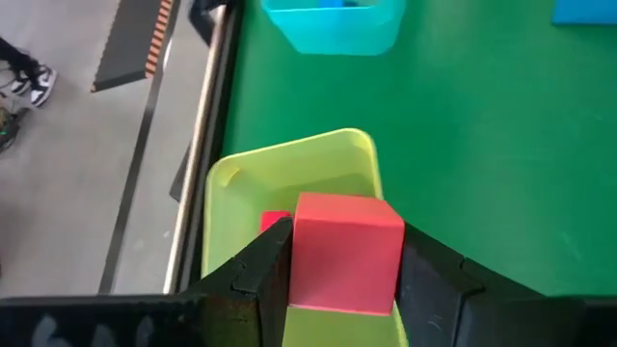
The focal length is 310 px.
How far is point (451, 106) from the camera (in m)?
0.267
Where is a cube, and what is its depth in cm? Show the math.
Location: (348, 226)
Opposite edges: (292, 249), (400, 258)
Apparent span = sqrt((400 - 292)^2 + (258 - 249)^2) = 108 px
Real span: about 3.0 cm
Distance from the camera = focal length * real span / apparent span = 310 * 3.0 / 108 = 8.6 cm
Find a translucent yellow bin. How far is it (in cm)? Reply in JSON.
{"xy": [324, 163], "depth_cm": 24.9}
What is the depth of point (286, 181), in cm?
27.1
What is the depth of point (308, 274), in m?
0.087
